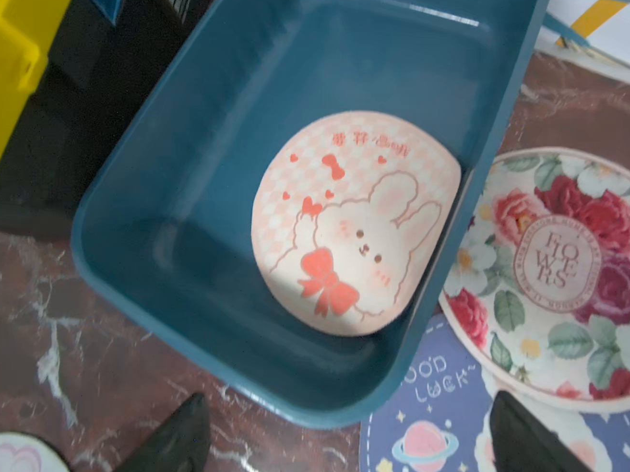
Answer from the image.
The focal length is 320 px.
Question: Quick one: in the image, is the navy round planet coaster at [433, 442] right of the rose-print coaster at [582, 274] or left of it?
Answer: left

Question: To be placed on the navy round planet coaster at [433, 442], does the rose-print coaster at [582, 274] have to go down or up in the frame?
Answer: down

